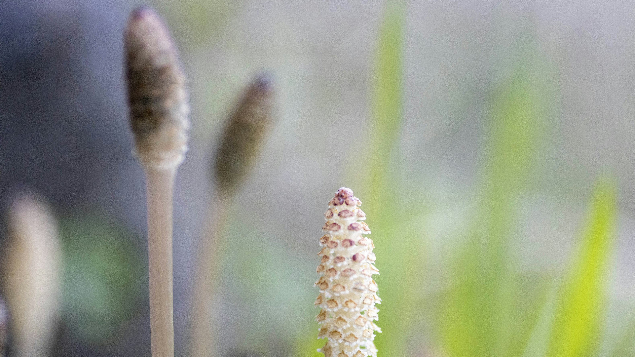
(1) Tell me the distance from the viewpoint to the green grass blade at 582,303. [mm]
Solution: 243 mm
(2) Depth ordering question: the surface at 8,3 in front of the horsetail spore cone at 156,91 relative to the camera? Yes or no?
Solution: no
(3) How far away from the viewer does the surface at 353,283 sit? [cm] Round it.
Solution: 13 cm
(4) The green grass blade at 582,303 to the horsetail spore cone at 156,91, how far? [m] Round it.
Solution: 0.14 m
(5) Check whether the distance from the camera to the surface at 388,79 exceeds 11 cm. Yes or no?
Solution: yes
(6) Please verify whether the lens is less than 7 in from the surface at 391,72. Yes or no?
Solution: no
